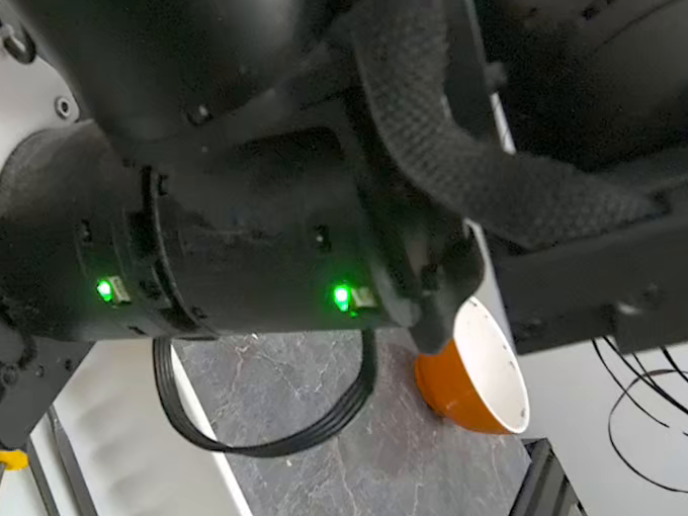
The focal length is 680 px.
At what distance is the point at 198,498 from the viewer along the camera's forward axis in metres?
0.272

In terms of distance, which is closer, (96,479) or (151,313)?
(151,313)

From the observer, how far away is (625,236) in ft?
0.349

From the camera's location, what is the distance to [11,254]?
0.160 m

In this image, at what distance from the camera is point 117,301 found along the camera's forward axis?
15.4cm

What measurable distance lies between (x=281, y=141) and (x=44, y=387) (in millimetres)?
106

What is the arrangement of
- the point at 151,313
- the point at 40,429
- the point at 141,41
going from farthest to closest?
the point at 40,429, the point at 151,313, the point at 141,41

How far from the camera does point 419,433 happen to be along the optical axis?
0.551 metres

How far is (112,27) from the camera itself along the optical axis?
0.092m

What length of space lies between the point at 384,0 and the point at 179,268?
0.068m

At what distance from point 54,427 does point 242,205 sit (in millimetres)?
187

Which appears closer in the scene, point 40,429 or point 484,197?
point 484,197

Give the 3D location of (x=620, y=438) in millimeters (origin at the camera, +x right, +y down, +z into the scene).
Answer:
(279, 178, 755)

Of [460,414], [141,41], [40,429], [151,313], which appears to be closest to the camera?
[141,41]

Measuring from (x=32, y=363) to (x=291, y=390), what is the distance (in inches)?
10.64

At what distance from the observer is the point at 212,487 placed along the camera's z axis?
0.269m

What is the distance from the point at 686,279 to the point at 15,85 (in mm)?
160

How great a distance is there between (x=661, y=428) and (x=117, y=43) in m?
0.756

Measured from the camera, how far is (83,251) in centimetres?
15.1

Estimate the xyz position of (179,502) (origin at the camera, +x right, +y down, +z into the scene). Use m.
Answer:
(-0.071, 0.097, 0.276)

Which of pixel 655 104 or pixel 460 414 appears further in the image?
pixel 460 414

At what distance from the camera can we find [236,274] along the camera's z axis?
0.454ft

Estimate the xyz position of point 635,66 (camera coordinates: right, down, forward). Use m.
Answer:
(0.042, -0.026, 0.111)
